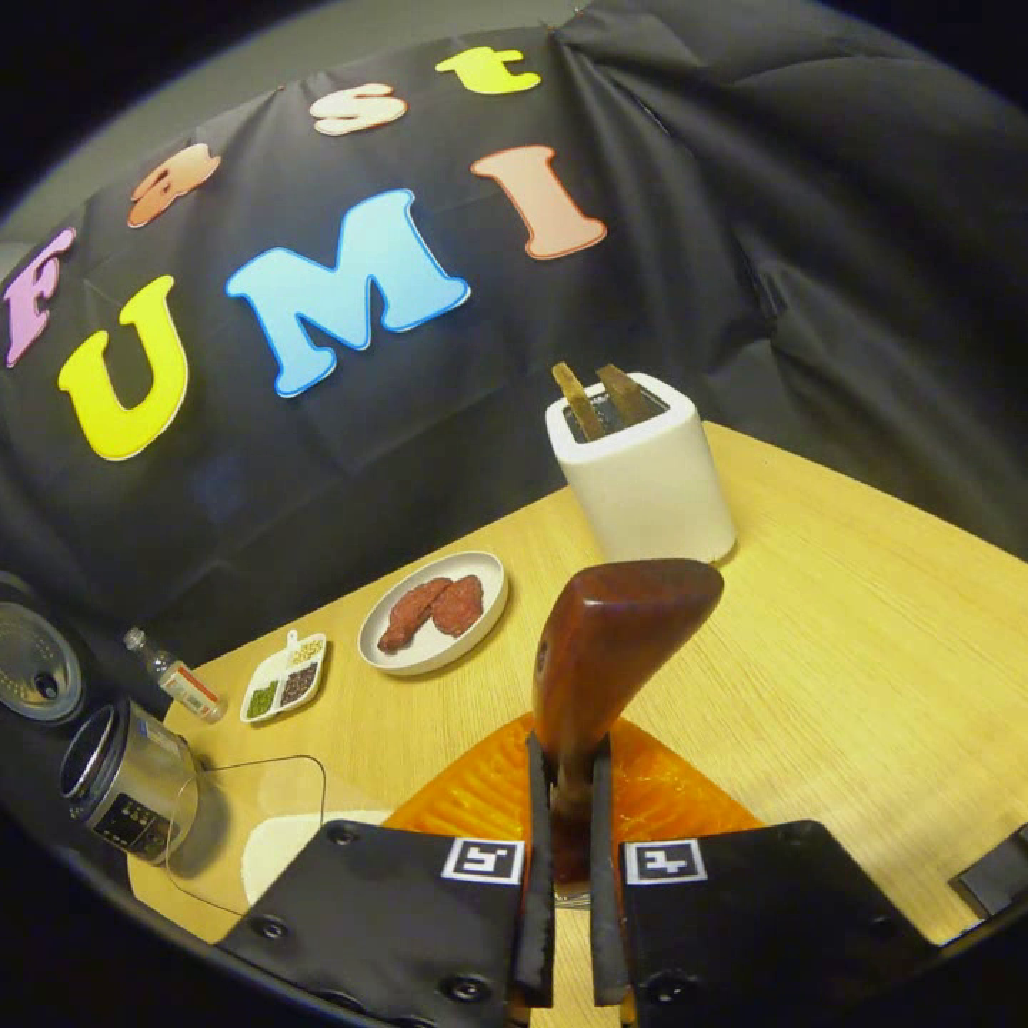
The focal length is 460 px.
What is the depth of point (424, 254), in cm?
64.1
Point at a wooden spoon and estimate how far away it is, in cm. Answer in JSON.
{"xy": [607, 664], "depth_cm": 8.6}
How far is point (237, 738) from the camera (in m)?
0.43
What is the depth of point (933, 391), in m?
0.55
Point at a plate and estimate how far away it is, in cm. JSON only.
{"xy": [433, 611], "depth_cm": 50.0}
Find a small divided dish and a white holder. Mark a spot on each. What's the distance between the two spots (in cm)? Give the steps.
Small divided dish: at (283, 681), depth ≈ 50.0 cm
White holder: at (646, 471), depth ≈ 35.1 cm
Gap across the image ≈ 53.7 cm
Depth gap = 50.0 - 35.1 = 14.9 cm
Straight-line distance = √(gap across the image² + depth gap²) = √(53.7² + 14.9²) = 55.7 cm
